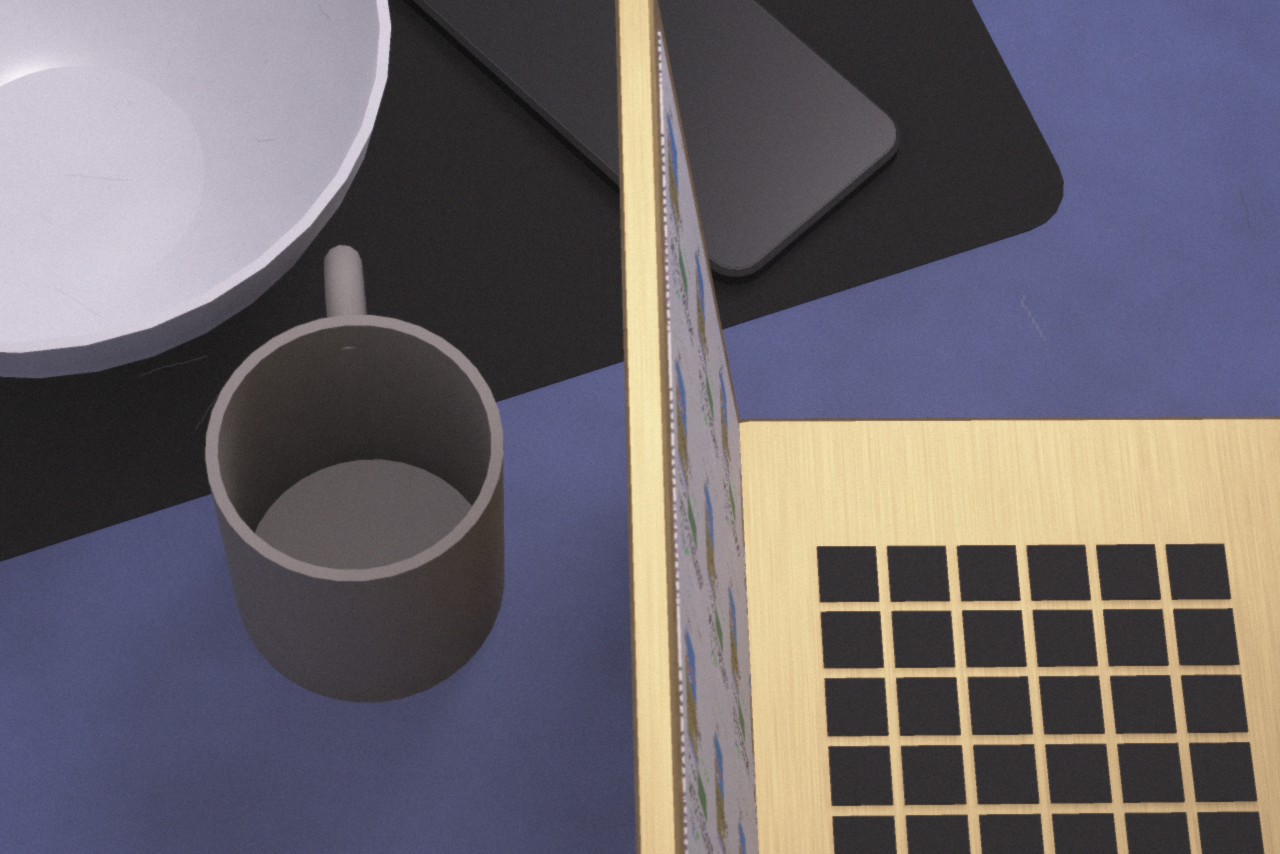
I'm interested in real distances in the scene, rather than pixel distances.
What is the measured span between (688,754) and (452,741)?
22.2 cm

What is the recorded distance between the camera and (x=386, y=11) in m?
0.747

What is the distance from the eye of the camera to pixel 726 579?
661 mm

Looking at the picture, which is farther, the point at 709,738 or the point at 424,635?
the point at 424,635

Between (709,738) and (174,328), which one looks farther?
(174,328)

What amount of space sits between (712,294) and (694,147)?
131 millimetres

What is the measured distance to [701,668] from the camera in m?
0.568

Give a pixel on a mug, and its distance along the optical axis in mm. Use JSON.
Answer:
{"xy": [360, 489], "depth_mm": 762}

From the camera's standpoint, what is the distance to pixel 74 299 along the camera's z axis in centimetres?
78.4

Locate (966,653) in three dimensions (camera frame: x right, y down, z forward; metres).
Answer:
(0.087, 0.060, 0.738)

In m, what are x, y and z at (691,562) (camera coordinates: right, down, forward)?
(0.010, 0.027, 0.563)

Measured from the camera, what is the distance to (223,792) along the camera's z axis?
0.726m

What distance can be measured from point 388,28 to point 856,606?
7.83 inches

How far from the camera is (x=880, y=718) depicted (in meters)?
0.729

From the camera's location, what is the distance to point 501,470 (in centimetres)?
68.4

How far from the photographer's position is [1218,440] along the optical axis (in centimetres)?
77.0

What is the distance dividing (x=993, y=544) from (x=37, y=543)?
0.259 metres
